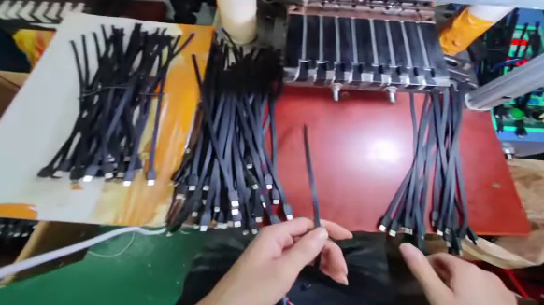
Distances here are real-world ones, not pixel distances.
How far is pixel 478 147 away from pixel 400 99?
0.150m

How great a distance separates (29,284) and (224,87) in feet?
4.046

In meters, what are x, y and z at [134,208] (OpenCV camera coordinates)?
(-0.161, 0.081, 0.382)

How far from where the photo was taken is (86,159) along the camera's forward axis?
36.9cm

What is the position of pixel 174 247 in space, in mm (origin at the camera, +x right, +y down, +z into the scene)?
(-347, 433, 1198)

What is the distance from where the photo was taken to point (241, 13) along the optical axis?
37.4 centimetres

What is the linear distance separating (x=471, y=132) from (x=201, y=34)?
1.554ft

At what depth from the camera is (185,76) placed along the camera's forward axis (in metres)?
0.419

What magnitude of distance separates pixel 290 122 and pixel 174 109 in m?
0.164

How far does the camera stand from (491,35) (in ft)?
1.681

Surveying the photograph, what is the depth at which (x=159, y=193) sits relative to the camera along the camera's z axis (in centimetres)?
38.2

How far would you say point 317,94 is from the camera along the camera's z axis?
16.90 inches

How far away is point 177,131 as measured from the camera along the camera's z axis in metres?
0.403

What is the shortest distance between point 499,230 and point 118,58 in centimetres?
60.5

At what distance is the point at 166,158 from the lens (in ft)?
1.290

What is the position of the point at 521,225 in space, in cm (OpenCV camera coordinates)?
(31.8, 11.9, 39.1)

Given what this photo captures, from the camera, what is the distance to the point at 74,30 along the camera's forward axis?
0.439m
